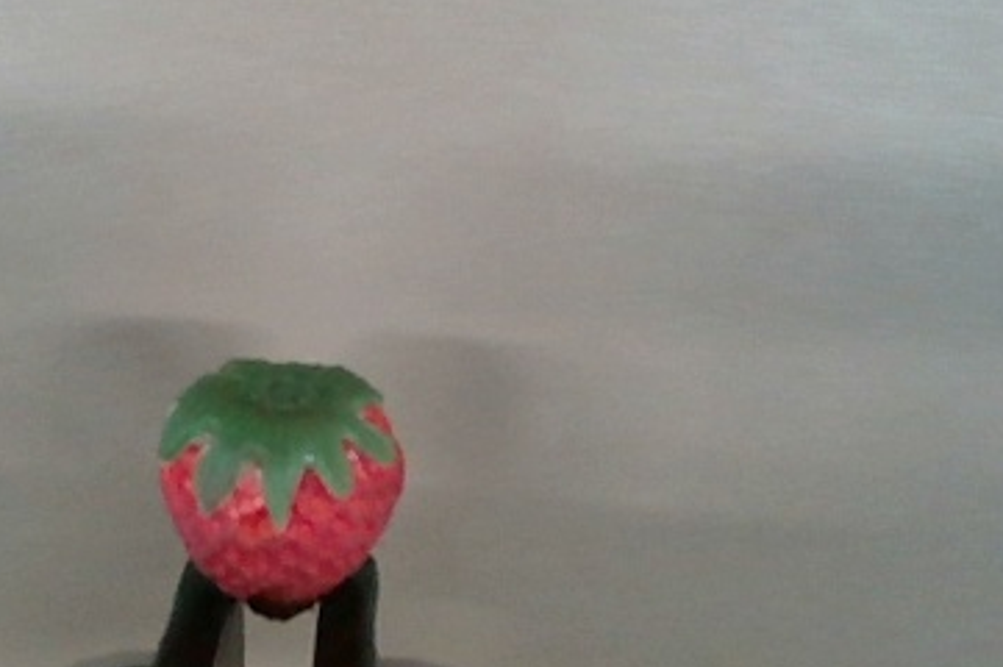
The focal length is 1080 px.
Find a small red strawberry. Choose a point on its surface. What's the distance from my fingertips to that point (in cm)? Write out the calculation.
Where the fingertips would meet: pixel (280, 658), depth ≈ 16.4 cm
Small red strawberry: pixel (279, 476), depth ≈ 13.4 cm
Ahead = object depth − fingertip depth = 13.4 − 16.4 = -3.0 cm
Right of the fingertips ≈ 0.2 cm
Down from the fingertips ≈ -3.4 cm
Straight-line distance = √(ahead² + right² + down²) = √((-3.0)² + 0.2² + (-3.4)²) = 4.5 cm
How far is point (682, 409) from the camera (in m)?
0.20
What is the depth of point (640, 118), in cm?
19.1
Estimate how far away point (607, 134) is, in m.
0.19
